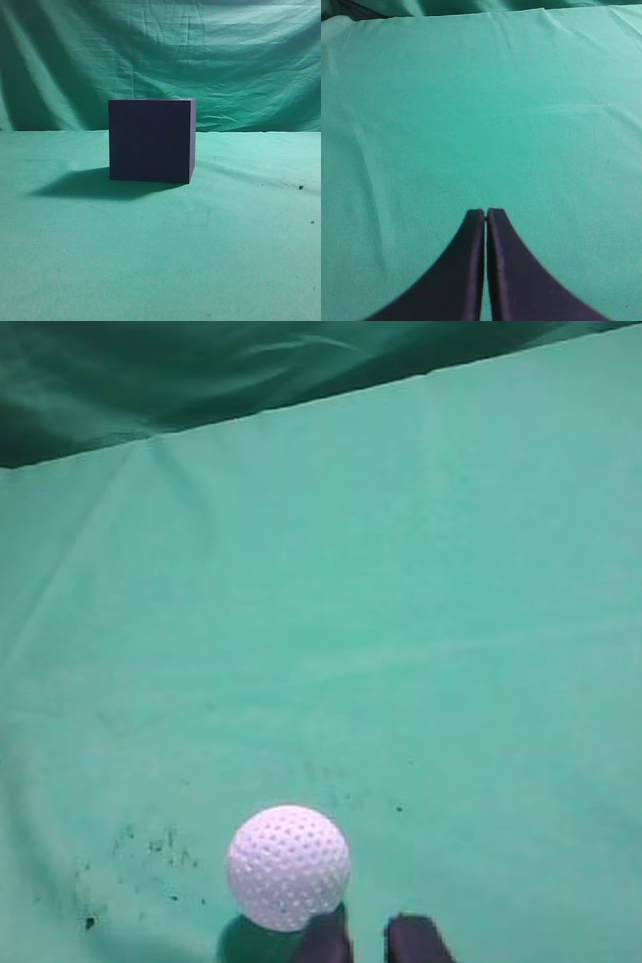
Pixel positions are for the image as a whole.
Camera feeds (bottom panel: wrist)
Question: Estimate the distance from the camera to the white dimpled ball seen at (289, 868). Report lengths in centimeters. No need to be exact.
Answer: 26 centimeters

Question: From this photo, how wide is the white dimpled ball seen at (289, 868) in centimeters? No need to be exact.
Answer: 4 centimeters

